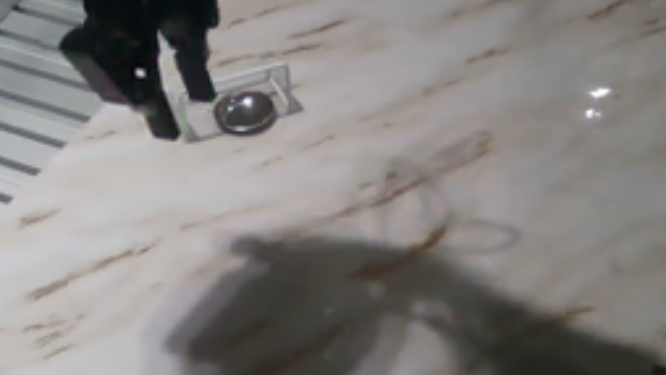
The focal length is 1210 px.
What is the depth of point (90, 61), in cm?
75.3
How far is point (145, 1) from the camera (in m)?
0.763
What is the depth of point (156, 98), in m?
0.804
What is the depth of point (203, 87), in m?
0.855
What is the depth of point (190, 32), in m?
0.817
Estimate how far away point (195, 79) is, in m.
0.853
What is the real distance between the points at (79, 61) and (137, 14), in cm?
4.8
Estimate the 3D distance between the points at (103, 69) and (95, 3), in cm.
4.2
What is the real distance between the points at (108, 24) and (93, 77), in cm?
3.5
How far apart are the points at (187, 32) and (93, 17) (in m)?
0.083
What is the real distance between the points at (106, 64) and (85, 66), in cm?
1.8
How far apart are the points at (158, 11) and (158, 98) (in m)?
0.056
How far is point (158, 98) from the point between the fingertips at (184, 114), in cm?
4.5
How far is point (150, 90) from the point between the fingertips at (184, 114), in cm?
5.6
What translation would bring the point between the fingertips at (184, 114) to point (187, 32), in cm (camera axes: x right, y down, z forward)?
0.5, -4.9, -3.0
